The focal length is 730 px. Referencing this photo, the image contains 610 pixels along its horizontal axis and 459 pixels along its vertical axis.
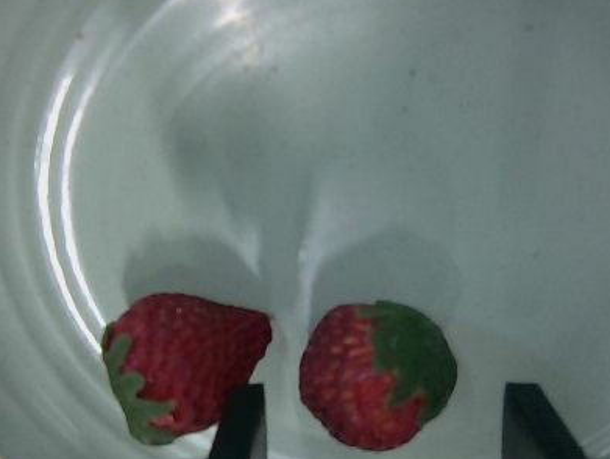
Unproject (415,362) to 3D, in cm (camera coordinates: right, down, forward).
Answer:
(2.2, 2.7, 14.6)

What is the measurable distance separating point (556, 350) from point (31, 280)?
118 millimetres

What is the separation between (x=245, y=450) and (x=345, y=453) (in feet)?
0.221

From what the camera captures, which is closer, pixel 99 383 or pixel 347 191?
pixel 347 191

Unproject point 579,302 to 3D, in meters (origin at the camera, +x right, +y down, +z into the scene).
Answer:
(0.061, 0.016, 0.159)

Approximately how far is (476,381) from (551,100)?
7.1 cm

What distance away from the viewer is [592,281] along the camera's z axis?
15.6 cm

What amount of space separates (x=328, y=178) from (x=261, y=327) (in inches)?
1.54

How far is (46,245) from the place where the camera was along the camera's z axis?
6.09 inches

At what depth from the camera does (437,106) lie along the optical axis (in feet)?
0.454

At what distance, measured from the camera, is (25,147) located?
141mm

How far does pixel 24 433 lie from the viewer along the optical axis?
0.170 meters

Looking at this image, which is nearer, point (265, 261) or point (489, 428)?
point (265, 261)

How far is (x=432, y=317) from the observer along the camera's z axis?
0.164 meters

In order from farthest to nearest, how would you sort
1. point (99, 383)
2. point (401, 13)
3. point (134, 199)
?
point (99, 383) > point (134, 199) > point (401, 13)

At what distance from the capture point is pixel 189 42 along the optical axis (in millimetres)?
133

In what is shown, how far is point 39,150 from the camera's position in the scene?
0.466 ft

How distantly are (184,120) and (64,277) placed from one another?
0.151 ft

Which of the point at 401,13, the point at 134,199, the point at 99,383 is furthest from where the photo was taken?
the point at 99,383

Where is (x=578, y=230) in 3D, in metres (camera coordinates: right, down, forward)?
(0.057, 0.000, 0.150)

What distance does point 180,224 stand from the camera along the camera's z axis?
0.506ft

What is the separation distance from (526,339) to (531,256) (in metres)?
0.023

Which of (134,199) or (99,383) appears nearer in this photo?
(134,199)
